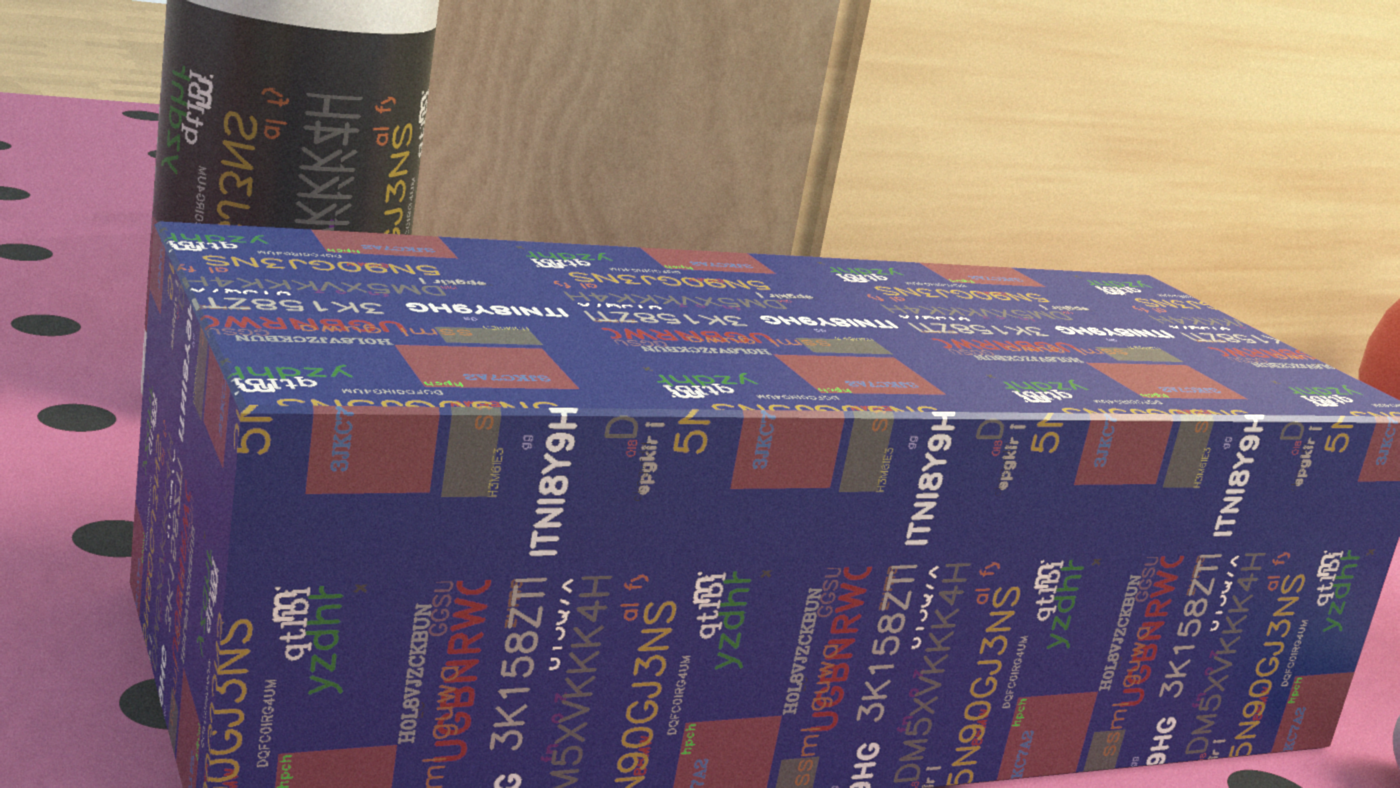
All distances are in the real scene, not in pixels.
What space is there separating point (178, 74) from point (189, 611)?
5.98 inches

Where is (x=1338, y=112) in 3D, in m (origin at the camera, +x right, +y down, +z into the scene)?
(0.171, -0.075, 0.463)

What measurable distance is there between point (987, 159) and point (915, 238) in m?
0.025

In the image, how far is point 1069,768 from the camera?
0.979 feet

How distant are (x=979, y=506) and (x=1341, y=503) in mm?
76

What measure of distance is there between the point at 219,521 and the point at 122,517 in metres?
0.114

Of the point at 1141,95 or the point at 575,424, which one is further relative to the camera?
the point at 1141,95

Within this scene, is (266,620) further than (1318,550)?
No

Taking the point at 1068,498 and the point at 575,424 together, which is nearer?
the point at 575,424

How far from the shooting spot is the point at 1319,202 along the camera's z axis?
0.473m

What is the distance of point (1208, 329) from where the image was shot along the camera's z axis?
0.335 meters

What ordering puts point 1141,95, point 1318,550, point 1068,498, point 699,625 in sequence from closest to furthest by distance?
point 699,625 < point 1068,498 < point 1318,550 < point 1141,95

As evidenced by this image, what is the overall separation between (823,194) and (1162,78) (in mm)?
100

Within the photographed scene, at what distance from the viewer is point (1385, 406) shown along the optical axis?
30.5 centimetres

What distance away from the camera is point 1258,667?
308 millimetres

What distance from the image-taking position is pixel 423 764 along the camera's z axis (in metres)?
0.245

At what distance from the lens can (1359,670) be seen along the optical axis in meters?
0.361

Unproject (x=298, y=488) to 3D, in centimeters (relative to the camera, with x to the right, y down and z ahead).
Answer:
(-5.1, 1.2, 22.1)

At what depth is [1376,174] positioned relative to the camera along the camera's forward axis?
0.483 m

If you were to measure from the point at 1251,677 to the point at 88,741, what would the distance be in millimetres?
196

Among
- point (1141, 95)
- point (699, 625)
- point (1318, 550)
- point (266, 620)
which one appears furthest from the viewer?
point (1141, 95)

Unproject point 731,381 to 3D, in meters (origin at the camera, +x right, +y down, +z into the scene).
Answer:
(0.005, -0.002, 0.256)

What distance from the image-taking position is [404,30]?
14.18 inches
